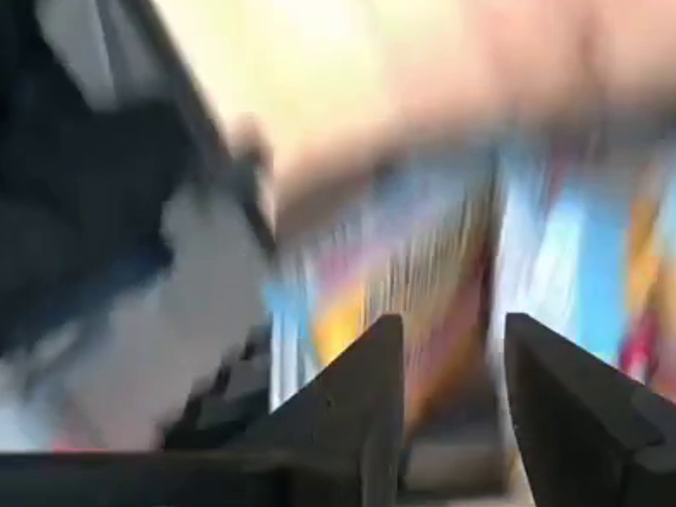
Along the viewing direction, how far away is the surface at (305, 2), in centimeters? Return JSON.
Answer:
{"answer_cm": 26.1}
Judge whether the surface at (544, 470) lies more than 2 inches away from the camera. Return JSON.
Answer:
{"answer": true}
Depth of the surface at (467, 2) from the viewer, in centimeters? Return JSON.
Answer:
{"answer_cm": 23.1}
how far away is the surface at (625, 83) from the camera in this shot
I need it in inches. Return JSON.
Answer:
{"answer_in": 8.6}
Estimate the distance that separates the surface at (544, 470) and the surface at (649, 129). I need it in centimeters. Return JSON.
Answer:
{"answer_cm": 19.1}
